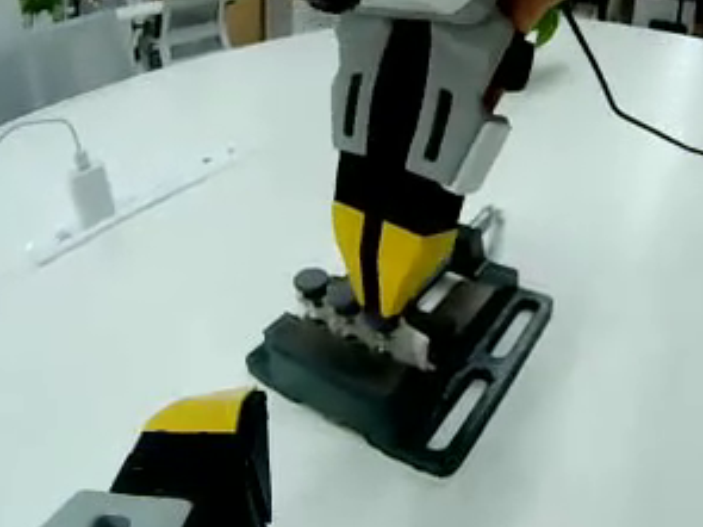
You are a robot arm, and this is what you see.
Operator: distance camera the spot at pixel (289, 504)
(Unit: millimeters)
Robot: ~222 millimeters
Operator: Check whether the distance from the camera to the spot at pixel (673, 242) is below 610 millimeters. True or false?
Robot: True
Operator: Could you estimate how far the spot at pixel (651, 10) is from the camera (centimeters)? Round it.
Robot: ~341 centimeters
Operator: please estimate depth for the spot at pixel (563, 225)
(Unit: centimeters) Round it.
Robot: ~40 centimeters
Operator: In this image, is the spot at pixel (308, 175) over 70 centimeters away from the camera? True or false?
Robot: False
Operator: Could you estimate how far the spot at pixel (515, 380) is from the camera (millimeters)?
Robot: ~268 millimeters
